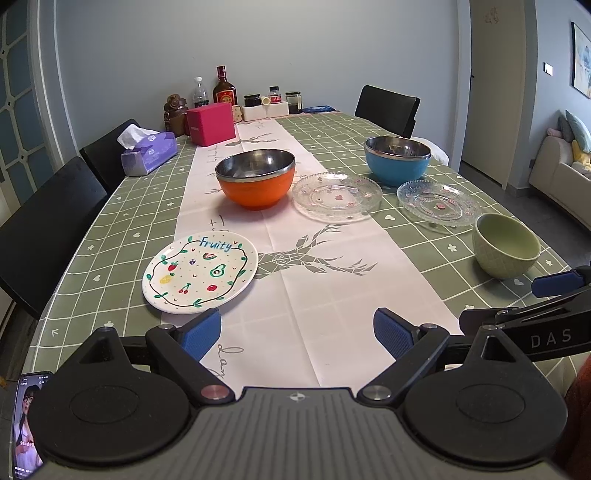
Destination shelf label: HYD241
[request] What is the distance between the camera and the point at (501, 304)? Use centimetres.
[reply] around 24.5 cm
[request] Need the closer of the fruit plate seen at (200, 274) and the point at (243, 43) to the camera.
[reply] the fruit plate seen at (200, 274)
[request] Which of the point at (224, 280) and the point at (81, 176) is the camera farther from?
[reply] the point at (81, 176)
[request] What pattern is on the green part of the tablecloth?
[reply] A white grid
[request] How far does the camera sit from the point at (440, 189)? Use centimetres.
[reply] around 45.0 cm
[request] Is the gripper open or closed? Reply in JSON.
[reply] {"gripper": "open"}
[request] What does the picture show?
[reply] A robot gripper faces a dining table set with bowls, plates, a tissue pack and bottles, with dark chairs around it.
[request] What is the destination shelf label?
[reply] HYD241
